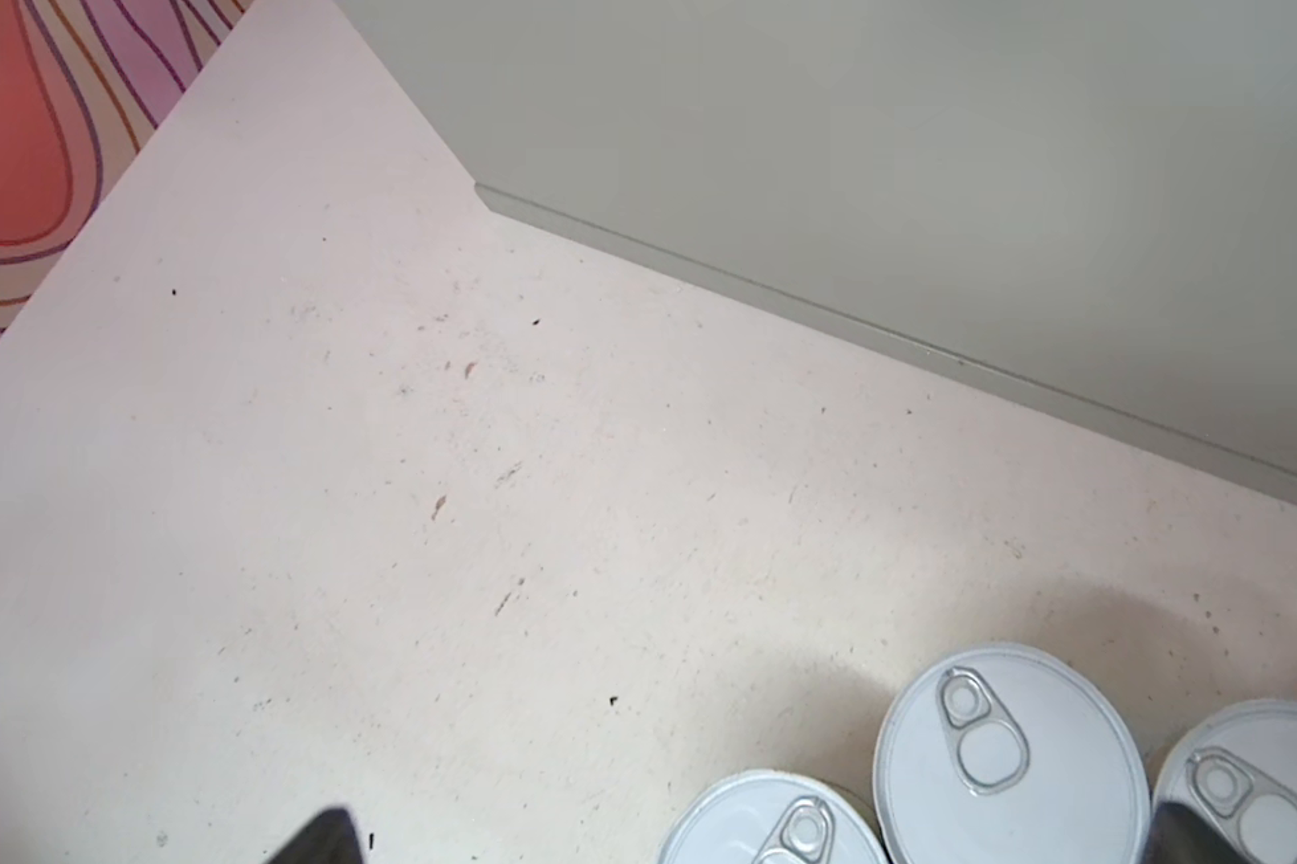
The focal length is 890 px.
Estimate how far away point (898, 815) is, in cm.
25.7
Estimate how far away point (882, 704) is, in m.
0.327
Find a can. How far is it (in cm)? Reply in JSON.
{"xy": [1014, 789], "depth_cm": 25.3}
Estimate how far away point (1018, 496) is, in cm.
34.6
